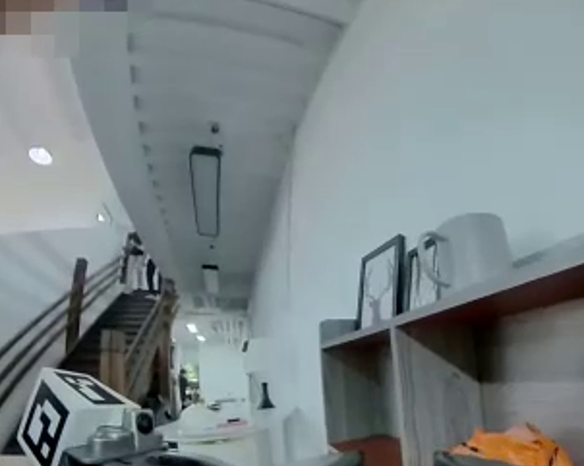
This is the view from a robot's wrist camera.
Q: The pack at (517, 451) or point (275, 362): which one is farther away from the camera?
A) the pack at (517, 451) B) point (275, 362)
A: B) point (275, 362)
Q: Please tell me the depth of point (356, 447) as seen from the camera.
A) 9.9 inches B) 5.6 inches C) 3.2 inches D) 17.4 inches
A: D) 17.4 inches
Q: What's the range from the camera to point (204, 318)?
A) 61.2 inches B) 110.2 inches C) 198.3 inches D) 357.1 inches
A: C) 198.3 inches
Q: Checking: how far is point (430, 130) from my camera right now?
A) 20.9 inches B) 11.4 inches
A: A) 20.9 inches
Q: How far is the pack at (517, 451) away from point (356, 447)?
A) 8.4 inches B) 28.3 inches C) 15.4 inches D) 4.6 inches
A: C) 15.4 inches
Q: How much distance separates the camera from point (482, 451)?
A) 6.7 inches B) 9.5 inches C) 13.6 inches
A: A) 6.7 inches
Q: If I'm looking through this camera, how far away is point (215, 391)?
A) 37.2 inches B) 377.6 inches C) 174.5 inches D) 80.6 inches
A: C) 174.5 inches
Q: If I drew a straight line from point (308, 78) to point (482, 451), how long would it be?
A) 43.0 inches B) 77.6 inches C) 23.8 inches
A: B) 77.6 inches
